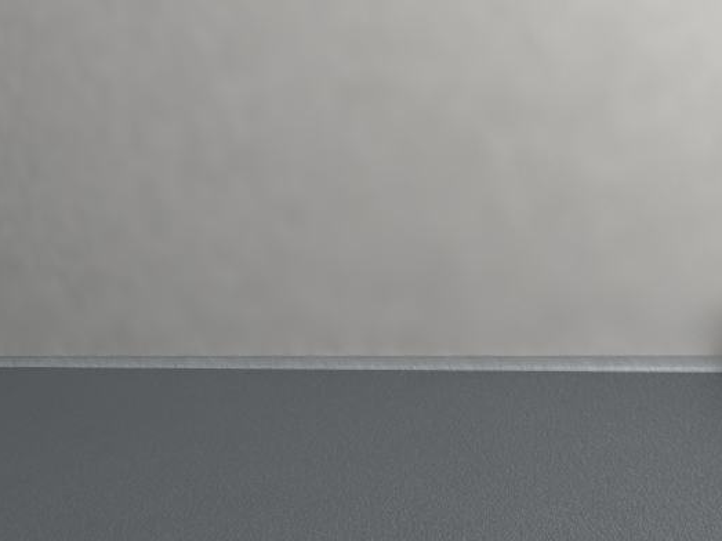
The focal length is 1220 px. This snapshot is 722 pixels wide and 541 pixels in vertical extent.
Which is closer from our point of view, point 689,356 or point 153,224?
point 689,356

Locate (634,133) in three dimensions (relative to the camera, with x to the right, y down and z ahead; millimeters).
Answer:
(623, -313, 2765)

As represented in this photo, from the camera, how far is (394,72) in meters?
3.09

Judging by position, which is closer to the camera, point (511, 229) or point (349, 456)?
point (349, 456)

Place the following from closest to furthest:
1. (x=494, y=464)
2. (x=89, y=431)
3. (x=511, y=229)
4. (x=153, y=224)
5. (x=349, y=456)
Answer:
(x=494, y=464) → (x=349, y=456) → (x=511, y=229) → (x=89, y=431) → (x=153, y=224)

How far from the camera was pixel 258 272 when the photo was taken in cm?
358

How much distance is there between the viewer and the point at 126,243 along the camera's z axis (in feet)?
12.7

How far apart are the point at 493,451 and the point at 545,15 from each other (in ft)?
3.29

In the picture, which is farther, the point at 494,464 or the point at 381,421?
the point at 381,421

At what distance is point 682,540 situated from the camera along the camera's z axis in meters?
2.08

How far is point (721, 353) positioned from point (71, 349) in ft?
7.50

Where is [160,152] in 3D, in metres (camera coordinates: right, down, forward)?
(-0.60, -0.35, 3.66)

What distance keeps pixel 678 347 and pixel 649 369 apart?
0.29 ft

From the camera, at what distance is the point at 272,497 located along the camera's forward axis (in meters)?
2.67

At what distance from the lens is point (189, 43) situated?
346 cm

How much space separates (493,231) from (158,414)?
3.58ft

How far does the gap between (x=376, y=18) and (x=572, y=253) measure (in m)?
0.77

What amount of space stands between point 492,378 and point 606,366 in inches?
11.9

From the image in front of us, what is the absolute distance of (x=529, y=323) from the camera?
3.09 m

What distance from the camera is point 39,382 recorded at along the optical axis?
407 centimetres

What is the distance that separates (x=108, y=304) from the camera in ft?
13.2

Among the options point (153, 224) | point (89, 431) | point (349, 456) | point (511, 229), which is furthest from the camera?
point (153, 224)

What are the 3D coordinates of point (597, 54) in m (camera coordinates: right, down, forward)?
(0.54, -0.49, 2.76)
